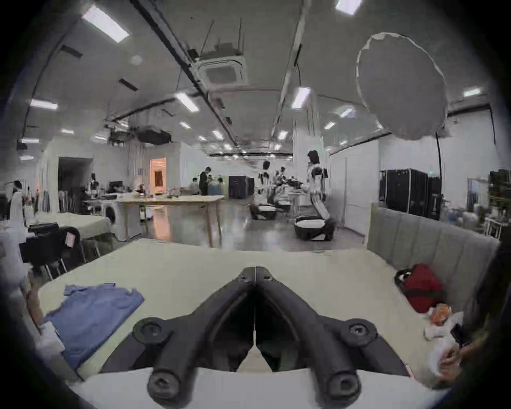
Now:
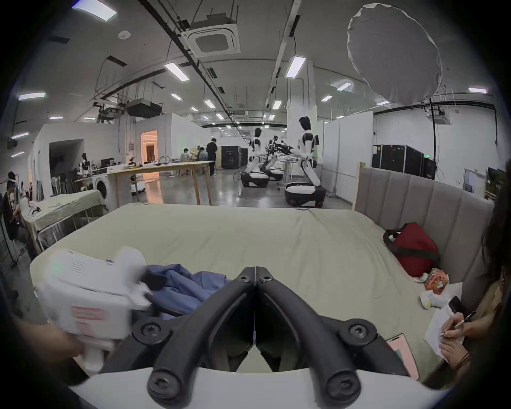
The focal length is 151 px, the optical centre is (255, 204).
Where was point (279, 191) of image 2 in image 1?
[288, 223]
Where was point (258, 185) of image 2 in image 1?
[267, 218]
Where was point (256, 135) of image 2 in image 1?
[264, 168]
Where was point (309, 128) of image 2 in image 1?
[317, 162]
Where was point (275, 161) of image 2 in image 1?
[283, 193]
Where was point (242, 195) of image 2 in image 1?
[251, 227]
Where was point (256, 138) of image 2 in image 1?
[265, 170]
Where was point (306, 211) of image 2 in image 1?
[321, 254]
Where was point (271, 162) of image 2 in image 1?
[279, 194]
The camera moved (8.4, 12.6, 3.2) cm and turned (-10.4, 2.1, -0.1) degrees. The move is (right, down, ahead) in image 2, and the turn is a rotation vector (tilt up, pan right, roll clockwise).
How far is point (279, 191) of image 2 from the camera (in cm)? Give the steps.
In image 1: (288, 223)
Lens distortion: small
With the camera's turn undone = (288, 223) rotated by (10.4, -2.1, 0.1) degrees = (282, 195)
Parallax in y = 195 - 191 = 4 px, too small to triangulate
Depth: about 357.2 cm
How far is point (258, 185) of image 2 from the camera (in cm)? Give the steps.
In image 1: (267, 218)
Lens distortion: small
With the camera's turn undone = (267, 218) rotated by (10.4, -2.1, 0.1) degrees = (261, 191)
Parallax in y = 191 - 185 = 6 px, too small to triangulate
Depth: about 377.2 cm
